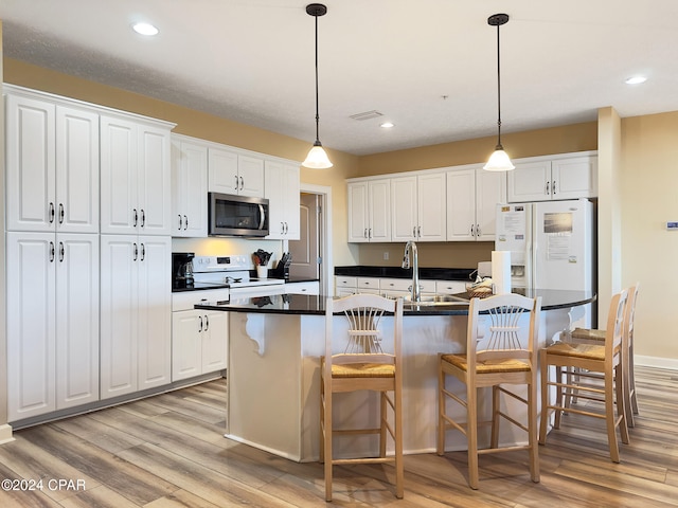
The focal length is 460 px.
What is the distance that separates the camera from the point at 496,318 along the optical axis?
2.52m

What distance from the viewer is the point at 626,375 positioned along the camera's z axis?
313cm

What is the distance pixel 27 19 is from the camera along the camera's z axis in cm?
288

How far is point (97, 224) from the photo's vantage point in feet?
11.3

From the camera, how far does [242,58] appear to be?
11.3ft

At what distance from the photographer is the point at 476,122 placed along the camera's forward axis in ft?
16.9

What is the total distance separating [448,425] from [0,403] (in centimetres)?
283

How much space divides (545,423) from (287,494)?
1638 mm

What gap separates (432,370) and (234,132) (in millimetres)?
3586

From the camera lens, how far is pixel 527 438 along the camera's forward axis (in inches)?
114

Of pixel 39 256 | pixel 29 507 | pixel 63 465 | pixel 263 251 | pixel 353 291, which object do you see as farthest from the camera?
pixel 353 291

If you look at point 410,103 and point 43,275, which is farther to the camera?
point 410,103

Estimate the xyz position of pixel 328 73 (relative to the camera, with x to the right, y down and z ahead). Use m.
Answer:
(-0.08, -1.47, 3.74)

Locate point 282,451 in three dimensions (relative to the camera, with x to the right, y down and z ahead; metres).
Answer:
(-0.34, 1.18, 2.75)

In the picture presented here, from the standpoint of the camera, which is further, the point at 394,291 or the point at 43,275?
the point at 394,291

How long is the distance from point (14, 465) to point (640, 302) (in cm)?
559

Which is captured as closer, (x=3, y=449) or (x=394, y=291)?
(x=3, y=449)

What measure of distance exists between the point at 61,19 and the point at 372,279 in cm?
435

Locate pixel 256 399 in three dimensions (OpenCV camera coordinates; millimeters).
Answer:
(-513, 910, 2867)

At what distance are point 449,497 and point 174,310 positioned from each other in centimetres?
273

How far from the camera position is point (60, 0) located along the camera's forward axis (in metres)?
2.64

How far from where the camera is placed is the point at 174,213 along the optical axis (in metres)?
4.24

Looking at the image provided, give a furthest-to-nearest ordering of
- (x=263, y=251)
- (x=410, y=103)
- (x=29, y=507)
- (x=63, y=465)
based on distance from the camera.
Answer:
(x=263, y=251), (x=410, y=103), (x=63, y=465), (x=29, y=507)
